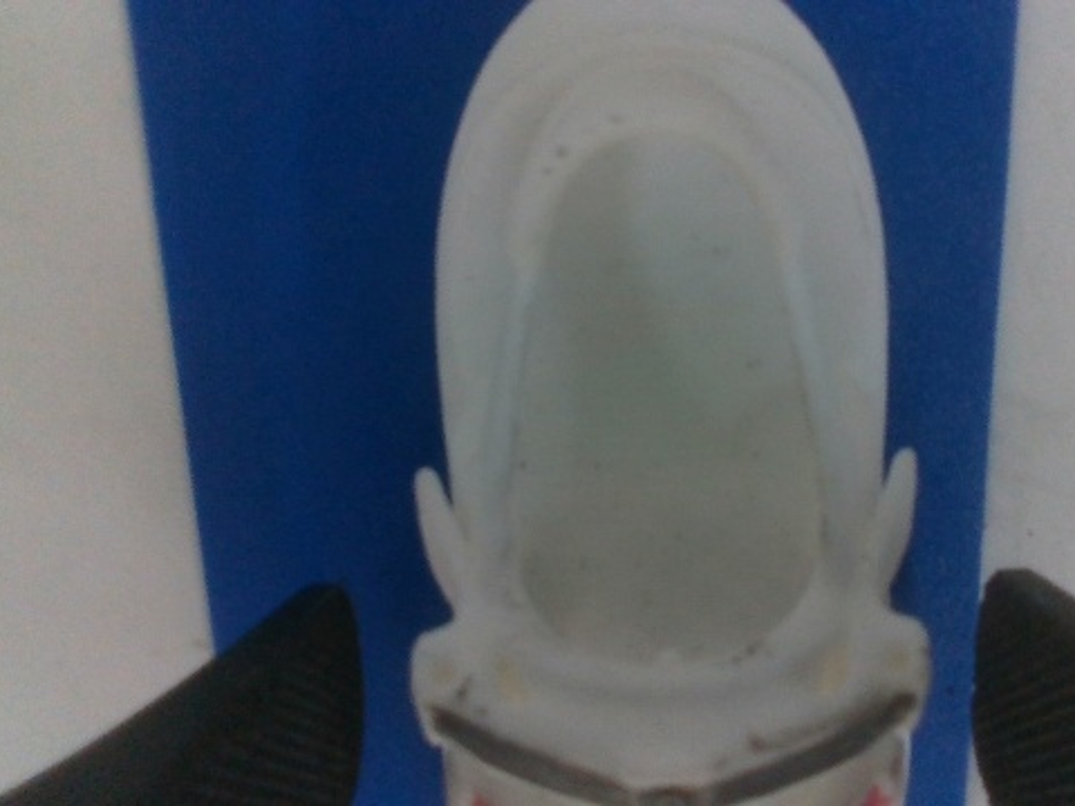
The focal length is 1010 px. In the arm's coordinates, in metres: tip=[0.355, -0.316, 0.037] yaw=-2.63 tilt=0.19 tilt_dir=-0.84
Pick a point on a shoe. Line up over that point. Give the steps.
Shoe: pixel (666, 404)
Going straight down, the gripper lands at: (674, 605)
Error right in the picture ≈ 0.000 m
Error up in the picture ≈ 0.026 m
Picture right, in the arm's axes = (cos(yaw), sin(yaw)) = (cos(-2.63), sin(-2.63)) = (-0.872, -0.490)
Picture up, in the arm's axes = (-sin(yaw), cos(yaw)) = (0.490, -0.872)
Move = error right × picture right + error up × picture up = 0.000 × (-0.872, -0.490) + 0.026 × (0.490, -0.872) = (0.013, -0.023) m
Goal = tip + move = (0.355, -0.316) + (0.013, -0.023) = (0.368, -0.339) m
Length of the move = √(0.013² + (-0.023)²) = 0.026 m
Already lined up (within 0.02 m)? 0.026 ≥ 0.02, so no
